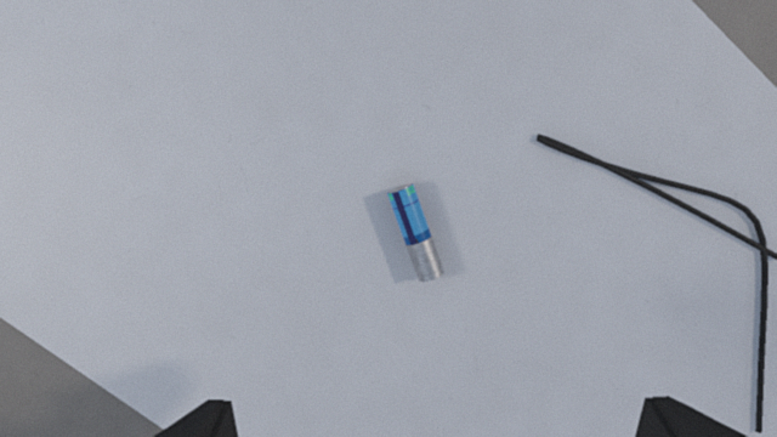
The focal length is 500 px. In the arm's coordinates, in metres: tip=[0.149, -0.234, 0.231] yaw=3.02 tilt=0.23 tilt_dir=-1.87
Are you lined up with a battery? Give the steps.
Battery: at (415, 232)
Where the gripper would land: (404, 267)
Error right in the image: about 0.005 m
Error up in the image: about 0.023 m
Image right, in the arm's axes = (cos(yaw), sin(yaw)) = (cos(3.02), sin(3.02)) = (-0.993, 0.121)
Image up, in the arm's axes = (-sin(yaw), cos(yaw)) = (-0.121, -0.993)
Move = error right * image right + error up * image up = 0.005 * (-0.993, 0.121) + 0.023 * (-0.121, -0.993) = (-0.008, -0.022) m
Target = tip + move = (0.149, -0.234) + (-0.008, -0.022) = (0.141, -0.256) m
Distance to move = sqrt((-0.008)^2 + (-0.022)^2) = 0.023 m
Lined up (within 0.02 m)? 0.023 >= 0.02, so no
